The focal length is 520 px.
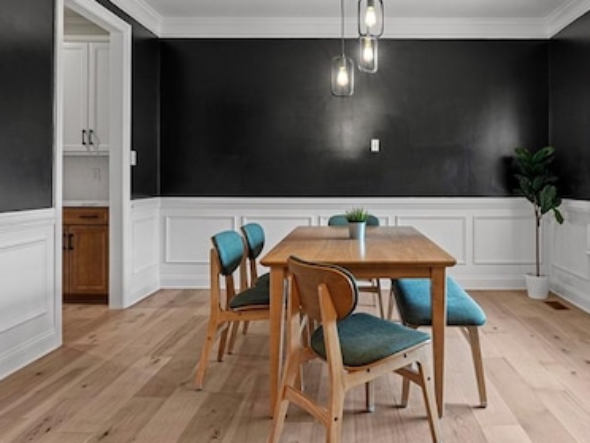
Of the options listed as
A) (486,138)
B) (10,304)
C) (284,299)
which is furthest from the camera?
(486,138)

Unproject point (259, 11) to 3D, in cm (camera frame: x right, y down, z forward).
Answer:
(-32, -195, 475)

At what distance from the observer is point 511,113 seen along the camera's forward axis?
4811 millimetres

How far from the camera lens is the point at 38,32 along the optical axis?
10.7 feet

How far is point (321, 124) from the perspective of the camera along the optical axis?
5.04 metres

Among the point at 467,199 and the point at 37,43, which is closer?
the point at 37,43

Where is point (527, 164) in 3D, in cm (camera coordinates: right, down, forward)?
(214, -52, 453)

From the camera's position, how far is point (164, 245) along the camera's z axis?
5.29 m

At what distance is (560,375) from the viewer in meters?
2.79

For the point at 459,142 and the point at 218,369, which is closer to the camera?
the point at 218,369

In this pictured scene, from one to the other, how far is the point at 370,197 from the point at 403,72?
128cm

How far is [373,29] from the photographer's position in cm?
272

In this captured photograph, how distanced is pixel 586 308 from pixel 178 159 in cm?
393

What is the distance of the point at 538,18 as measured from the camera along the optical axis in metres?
4.62

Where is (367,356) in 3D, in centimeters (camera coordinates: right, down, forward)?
(27, 50, 195)

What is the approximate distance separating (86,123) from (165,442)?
345 centimetres

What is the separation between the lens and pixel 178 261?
5.29 meters

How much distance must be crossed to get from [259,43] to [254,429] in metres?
3.77

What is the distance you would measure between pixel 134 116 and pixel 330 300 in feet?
11.3

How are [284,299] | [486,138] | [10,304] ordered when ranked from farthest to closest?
[486,138], [10,304], [284,299]

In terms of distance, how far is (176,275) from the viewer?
529 centimetres

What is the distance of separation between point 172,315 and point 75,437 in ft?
6.43

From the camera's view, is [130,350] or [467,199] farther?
[467,199]
